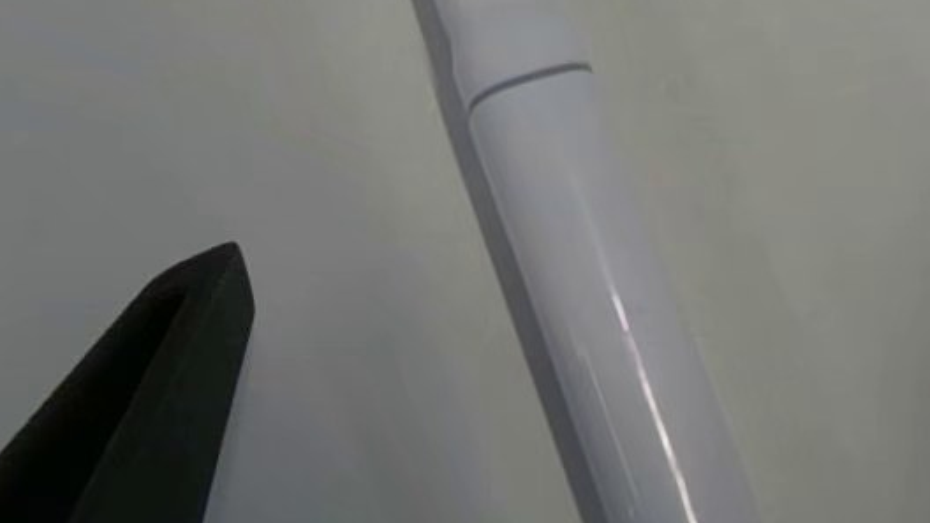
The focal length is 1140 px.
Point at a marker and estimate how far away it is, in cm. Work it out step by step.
Location: (612, 365)
Opposite edges: (564, 401), (698, 355)
Span in pixels = √((698 − 564)² + (401 − 355)²) = 142 px
Actual span ≈ 1.7 cm
Distance from the camera = focal length × actual span ÷ span in pixels = 1140 × 1.7 ÷ 142 = 13.6 cm
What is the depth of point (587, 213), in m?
0.138
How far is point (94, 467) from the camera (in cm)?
9.0
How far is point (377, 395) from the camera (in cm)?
13.7
